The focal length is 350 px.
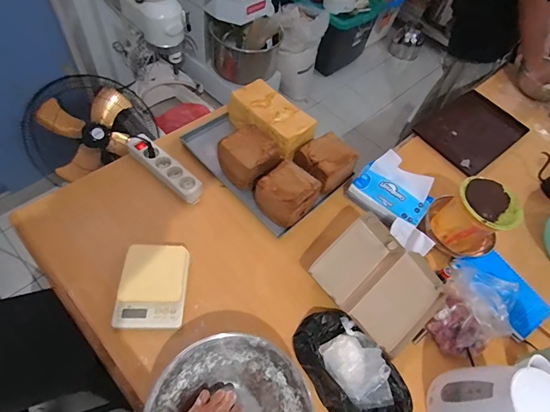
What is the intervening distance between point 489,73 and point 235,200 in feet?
3.909

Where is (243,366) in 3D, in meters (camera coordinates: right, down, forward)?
(-0.060, 0.300, 0.654)

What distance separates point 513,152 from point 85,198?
1213 mm

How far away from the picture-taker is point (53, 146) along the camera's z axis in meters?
1.298

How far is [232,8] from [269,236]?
1161 millimetres

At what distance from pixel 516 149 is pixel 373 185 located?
0.573 metres

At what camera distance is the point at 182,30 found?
1.401 m

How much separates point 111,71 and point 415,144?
4.765 ft

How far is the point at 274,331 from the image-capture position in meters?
0.761

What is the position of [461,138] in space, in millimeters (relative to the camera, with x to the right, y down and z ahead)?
(580, -211, 1090)

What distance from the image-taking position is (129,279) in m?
0.707

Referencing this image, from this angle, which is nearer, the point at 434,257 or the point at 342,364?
the point at 342,364

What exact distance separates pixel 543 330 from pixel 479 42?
44.81 inches

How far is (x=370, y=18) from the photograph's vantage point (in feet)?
6.770

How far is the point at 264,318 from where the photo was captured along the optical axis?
0.815 metres

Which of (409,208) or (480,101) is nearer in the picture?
(409,208)

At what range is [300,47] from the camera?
1941 mm

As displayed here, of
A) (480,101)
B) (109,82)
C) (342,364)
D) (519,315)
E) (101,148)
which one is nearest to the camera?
(342,364)

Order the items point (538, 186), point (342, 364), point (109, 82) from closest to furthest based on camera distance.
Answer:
1. point (342, 364)
2. point (538, 186)
3. point (109, 82)

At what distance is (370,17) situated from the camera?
206.4cm

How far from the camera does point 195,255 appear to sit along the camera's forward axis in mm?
859

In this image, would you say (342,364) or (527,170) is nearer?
(342,364)

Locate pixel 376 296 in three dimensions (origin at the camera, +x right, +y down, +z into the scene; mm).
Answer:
(214, 192, 741)
